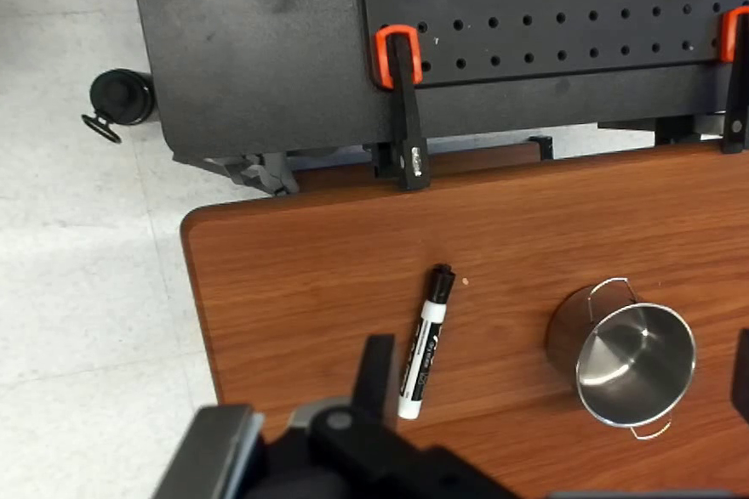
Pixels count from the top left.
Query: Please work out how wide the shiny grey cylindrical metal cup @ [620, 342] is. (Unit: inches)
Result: The shiny grey cylindrical metal cup @ [620, 342] is roughly 4.9 in across.
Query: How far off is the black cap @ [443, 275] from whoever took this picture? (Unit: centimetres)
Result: The black cap @ [443, 275] has a depth from the camera of 46.2 cm.
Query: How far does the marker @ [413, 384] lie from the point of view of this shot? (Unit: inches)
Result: Relative to the camera, the marker @ [413, 384] sits at a depth of 19.2 in.
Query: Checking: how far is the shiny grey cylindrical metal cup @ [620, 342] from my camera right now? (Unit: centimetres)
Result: The estimated depth of the shiny grey cylindrical metal cup @ [620, 342] from the camera is 52.7 cm.
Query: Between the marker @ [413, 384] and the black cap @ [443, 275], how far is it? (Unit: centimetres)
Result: The distance from the black cap @ [443, 275] to the marker @ [413, 384] is 9.2 cm.
